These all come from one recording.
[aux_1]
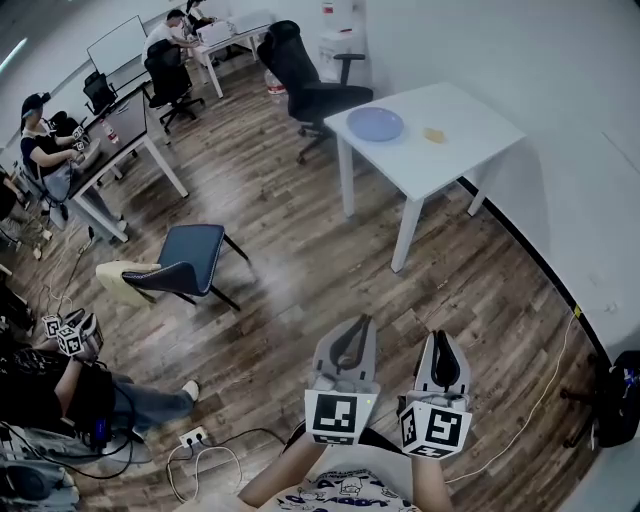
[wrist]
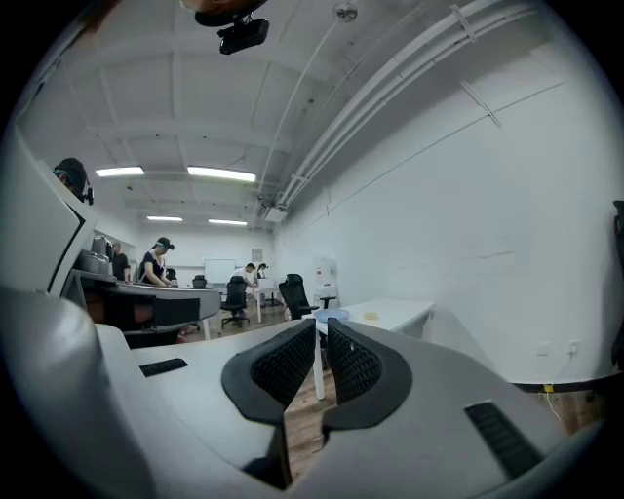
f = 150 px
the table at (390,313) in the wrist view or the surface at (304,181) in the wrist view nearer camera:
table at (390,313) in the wrist view
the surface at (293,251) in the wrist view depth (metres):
3.89
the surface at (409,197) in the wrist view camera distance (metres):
1.27
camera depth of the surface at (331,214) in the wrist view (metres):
2.45
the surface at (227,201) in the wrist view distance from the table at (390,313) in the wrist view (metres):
4.88
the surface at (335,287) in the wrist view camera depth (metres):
2.23
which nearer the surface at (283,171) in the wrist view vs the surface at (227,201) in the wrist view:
surface at (283,171) in the wrist view
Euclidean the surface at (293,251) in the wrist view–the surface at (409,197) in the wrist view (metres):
3.12
